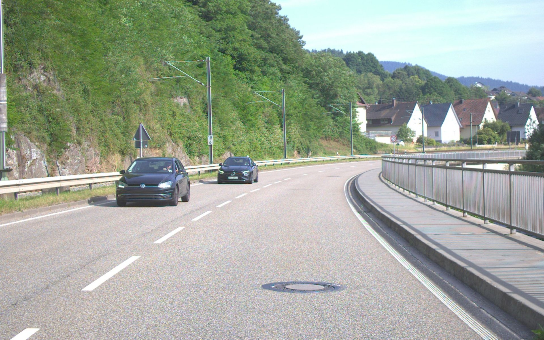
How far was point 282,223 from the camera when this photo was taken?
21.5 meters

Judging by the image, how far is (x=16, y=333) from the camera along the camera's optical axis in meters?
8.07

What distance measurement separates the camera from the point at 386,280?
11873 millimetres

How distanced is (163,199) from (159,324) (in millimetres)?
20267

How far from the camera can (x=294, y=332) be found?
847 centimetres

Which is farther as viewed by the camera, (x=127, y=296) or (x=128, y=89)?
(x=128, y=89)

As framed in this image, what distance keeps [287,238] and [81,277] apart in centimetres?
645

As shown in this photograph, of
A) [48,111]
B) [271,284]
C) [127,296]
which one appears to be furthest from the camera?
[48,111]

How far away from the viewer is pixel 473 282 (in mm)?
11514

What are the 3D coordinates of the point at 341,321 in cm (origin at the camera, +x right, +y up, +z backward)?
(67, -143, -907)

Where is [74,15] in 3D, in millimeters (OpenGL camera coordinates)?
(-11844, 9092, -58718)

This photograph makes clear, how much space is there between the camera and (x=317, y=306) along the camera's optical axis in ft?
32.3

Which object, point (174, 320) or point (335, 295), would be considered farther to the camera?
point (335, 295)

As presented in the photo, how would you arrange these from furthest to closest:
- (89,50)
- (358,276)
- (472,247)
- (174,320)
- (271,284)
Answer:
1. (89,50)
2. (472,247)
3. (358,276)
4. (271,284)
5. (174,320)

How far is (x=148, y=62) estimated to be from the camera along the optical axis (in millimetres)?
74984

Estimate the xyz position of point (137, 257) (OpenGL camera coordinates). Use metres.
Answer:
(-1.94, -1.32, -14.18)

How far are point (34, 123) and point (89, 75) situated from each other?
10.5 metres

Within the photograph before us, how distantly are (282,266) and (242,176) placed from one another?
124ft

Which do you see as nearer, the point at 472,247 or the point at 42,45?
the point at 472,247

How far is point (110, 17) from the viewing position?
68490 mm

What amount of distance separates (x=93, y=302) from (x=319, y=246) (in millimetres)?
6975

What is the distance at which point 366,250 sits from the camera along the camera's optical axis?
627 inches

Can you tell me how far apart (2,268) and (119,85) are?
52905 millimetres
